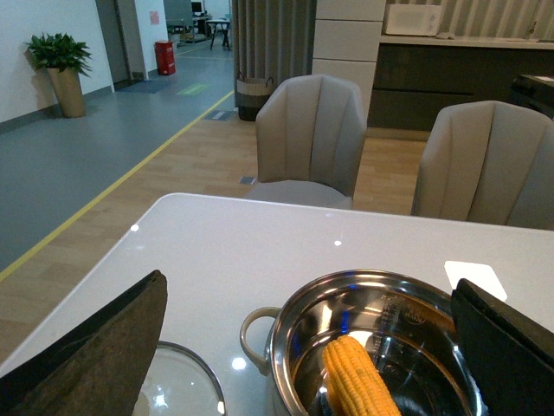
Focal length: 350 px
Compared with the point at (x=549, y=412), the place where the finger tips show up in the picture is higher.
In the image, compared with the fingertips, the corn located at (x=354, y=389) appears lower.
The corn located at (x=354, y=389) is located 27.4cm from the end effector's fingertips.
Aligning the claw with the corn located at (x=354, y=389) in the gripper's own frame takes 6.5cm right and 23.7cm down.
